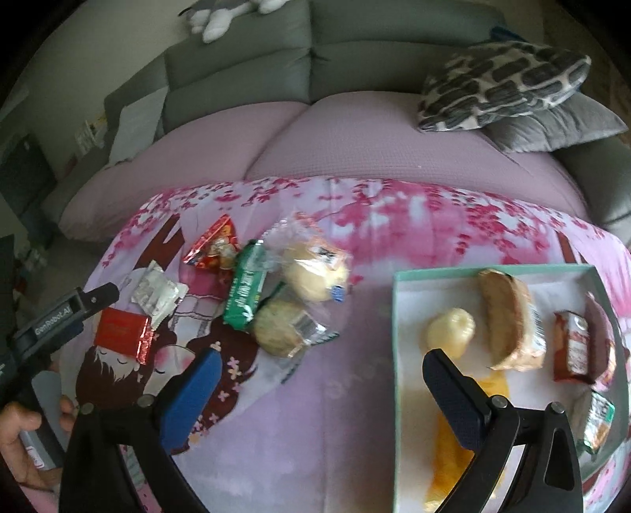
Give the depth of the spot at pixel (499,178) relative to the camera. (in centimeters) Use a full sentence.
From where the picture was taken, the spot at pixel (499,178) is about 29.1 centimeters away.
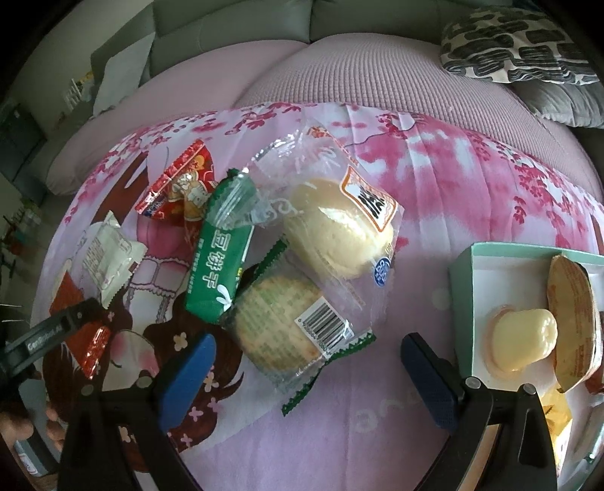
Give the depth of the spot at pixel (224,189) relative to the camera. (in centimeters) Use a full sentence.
From where the picture was taken, the spot at pixel (224,189) is about 9.9 centimeters away.
